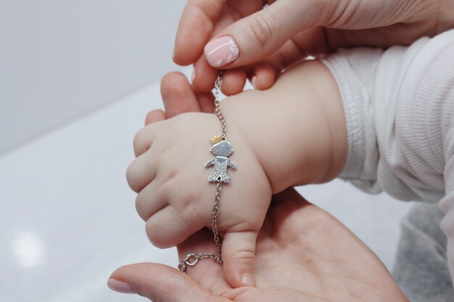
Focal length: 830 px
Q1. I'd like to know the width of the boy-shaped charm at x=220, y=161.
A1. 1.1 cm

